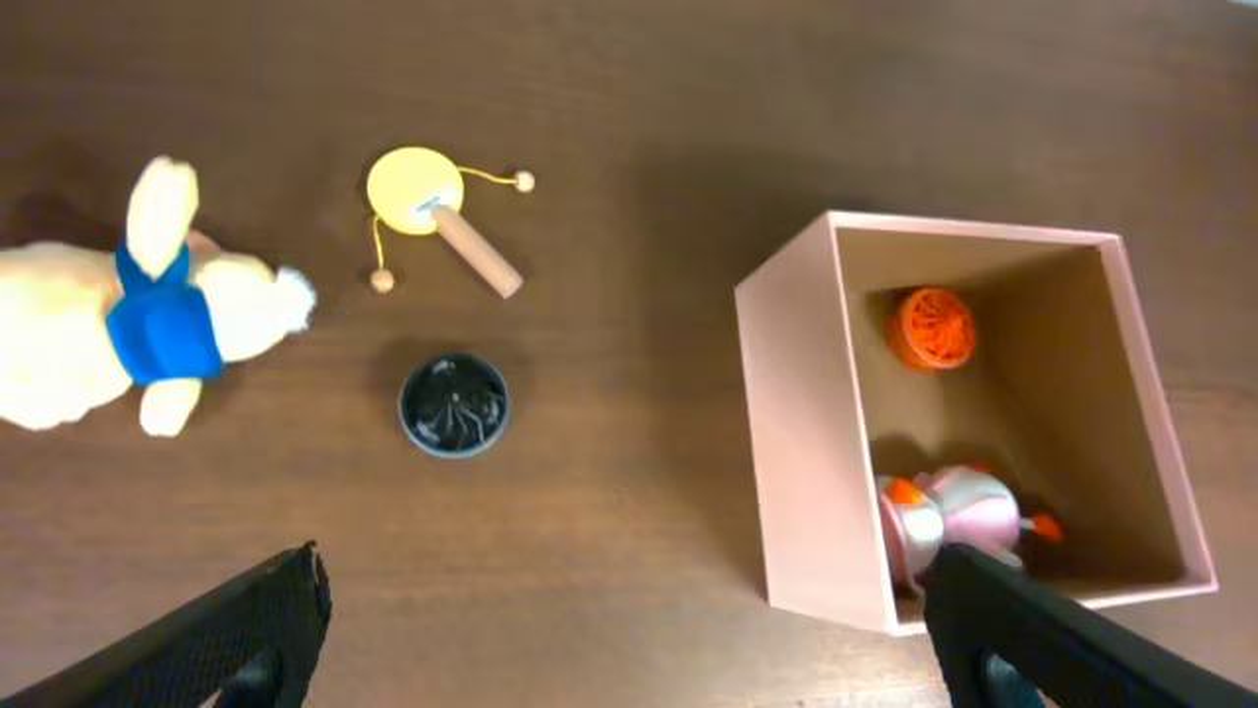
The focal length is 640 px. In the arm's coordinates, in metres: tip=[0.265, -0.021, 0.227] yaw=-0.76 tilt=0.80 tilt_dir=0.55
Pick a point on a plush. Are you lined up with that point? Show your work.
Plush: at (118, 323)
Where the gripper would land, going straight down: (502, 564)
Offset right in the picture ≈ -0.160 m
Offset up in the picture ≈ 0.090 m
Picture right, in the arm's axes = (cos(yaw), sin(yaw)) = (cos(-0.76), sin(-0.76)) = (0.725, -0.689)
Picture up, in the arm's axes = (-sin(yaw), cos(yaw)) = (0.689, 0.725)
Move = offset right * picture right + offset up * picture up = -0.160 * (0.725, -0.689) + 0.090 * (0.689, 0.725) = (-0.054, 0.175) m
Target = tip + move = (0.265, -0.021) + (-0.054, 0.175) = (0.211, 0.154) m
Distance to move = sqrt((-0.054)^2 + 0.175^2) = 0.183 m
Lined up (within 0.02 m)? 0.183 >= 0.02, so no
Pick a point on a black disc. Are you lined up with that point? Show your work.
Black disc: at (453, 402)
Where the gripper would land, going straight down: (502, 564)
Offset right in the picture ≈ -0.029 m
Offset up in the picture ≈ 0.074 m
Picture right, in the arm's axes = (cos(yaw), sin(yaw)) = (cos(-0.76), sin(-0.76)) = (0.725, -0.689)
Picture up, in the arm's axes = (-sin(yaw), cos(yaw)) = (0.689, 0.725)
Move = offset right * picture right + offset up * picture up = -0.029 * (0.725, -0.689) + 0.074 * (0.689, 0.725) = (0.030, 0.074) m
Target = tip + move = (0.265, -0.021) + (0.030, 0.074) = (0.295, 0.053) m
Distance to move = sqrt(0.030^2 + 0.074^2) = 0.080 m
Lined up (within 0.02 m)? 0.080 >= 0.02, so no
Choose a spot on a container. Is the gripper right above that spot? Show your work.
Container: at (806, 453)
Where the gripper would land, going straight down: (502, 564)
Offset right in the picture ≈ 0.141 m
Offset up in the picture ≈ 0.054 m
Picture right, in the arm's axes = (cos(yaw), sin(yaw)) = (cos(-0.76), sin(-0.76)) = (0.725, -0.689)
Picture up, in the arm's axes = (-sin(yaw), cos(yaw)) = (0.689, 0.725)
Move = offset right * picture right + offset up * picture up = 0.141 * (0.725, -0.689) + 0.054 * (0.689, 0.725) = (0.139, -0.058) m
Target = tip + move = (0.265, -0.021) + (0.139, -0.058) = (0.404, -0.079) m
Distance to move = sqrt(0.139^2 + (-0.058)^2) = 0.151 m
Lined up (within 0.02 m)? 0.151 >= 0.02, so no
